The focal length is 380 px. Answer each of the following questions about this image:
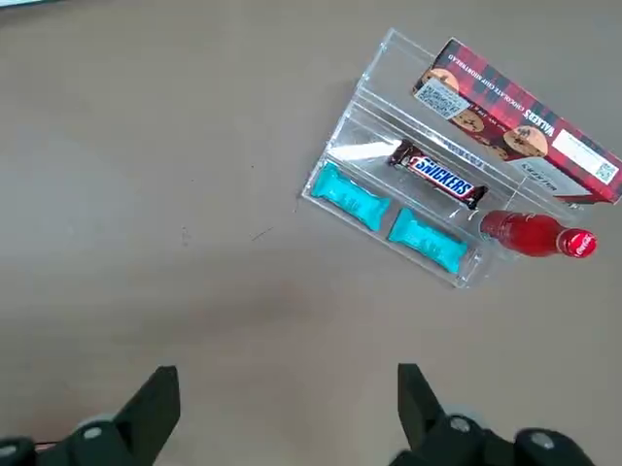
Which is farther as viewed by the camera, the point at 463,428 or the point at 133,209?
the point at 133,209

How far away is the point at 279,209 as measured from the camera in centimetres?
62.9

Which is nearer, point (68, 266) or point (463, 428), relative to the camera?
point (463, 428)

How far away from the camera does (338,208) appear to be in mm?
627

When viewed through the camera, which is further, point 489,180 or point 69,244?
point 69,244

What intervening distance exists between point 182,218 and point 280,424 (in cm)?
40.3

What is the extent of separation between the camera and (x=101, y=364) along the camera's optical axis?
661mm

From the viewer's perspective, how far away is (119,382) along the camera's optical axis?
2.181ft

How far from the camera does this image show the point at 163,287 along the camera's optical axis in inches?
25.41

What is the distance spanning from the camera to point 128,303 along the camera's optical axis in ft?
2.13

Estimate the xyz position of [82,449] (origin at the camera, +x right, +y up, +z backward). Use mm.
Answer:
(-55, -52, -90)

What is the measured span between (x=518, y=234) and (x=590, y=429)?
0.47 meters

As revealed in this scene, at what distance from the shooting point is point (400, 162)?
0.53 metres

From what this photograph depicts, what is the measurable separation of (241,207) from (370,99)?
0.27 metres

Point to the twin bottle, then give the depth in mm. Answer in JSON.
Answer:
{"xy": [539, 236], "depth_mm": 417}

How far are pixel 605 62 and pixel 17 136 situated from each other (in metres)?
0.96

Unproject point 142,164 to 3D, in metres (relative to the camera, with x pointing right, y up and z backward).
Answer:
(-0.283, 0.117, -0.623)

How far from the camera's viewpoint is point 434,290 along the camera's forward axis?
2.103 ft
